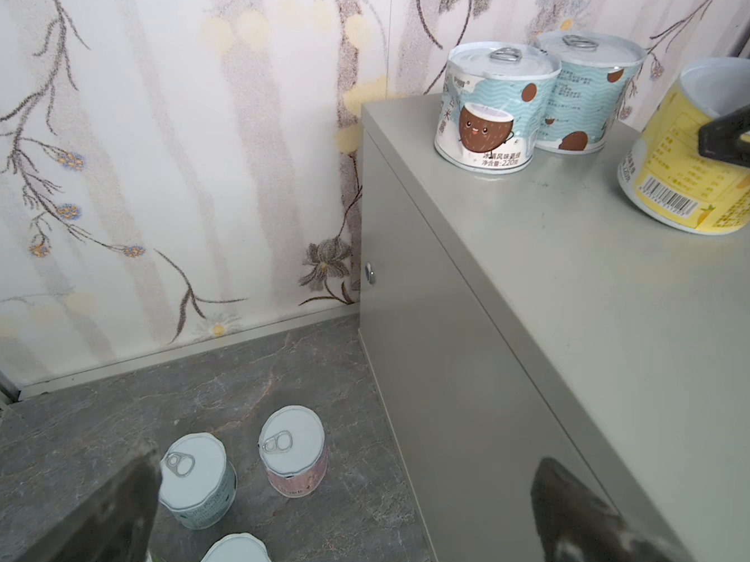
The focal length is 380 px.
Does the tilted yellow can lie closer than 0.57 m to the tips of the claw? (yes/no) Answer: Yes.
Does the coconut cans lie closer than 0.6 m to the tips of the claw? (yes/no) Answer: Yes.
